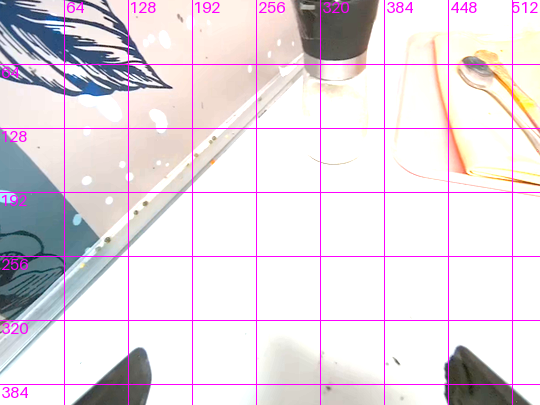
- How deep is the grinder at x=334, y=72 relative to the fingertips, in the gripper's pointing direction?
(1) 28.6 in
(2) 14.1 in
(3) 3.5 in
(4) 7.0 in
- (4) 7.0 in
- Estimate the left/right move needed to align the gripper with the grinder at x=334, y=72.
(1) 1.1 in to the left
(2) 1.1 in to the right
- (2) 1.1 in to the right
